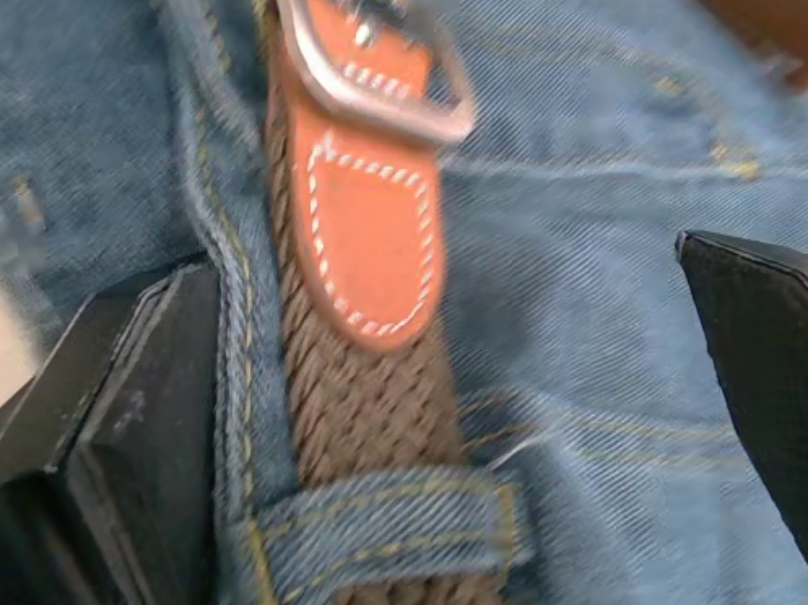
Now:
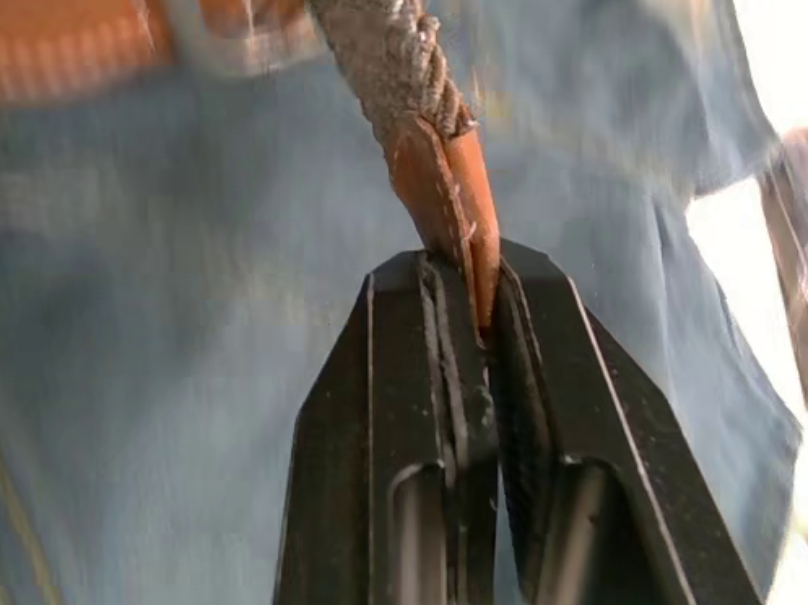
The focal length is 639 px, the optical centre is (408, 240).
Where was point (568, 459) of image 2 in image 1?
on the gripper
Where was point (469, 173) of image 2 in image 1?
moved
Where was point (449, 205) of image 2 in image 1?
moved
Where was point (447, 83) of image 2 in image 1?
moved
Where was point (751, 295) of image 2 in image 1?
out of view
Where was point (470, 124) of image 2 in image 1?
moved
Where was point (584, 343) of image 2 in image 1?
on the gripper
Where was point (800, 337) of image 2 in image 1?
out of view
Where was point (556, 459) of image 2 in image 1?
on the gripper
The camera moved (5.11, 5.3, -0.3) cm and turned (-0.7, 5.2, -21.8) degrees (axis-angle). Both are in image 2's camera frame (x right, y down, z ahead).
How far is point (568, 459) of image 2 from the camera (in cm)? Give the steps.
In image 1: it moves with the camera, so can't triangulate
Estimated depth ≈ 5.8 cm
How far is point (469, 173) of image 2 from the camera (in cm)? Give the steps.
In image 1: it moved, so can't triangulate
Estimated depth ≈ 8.3 cm
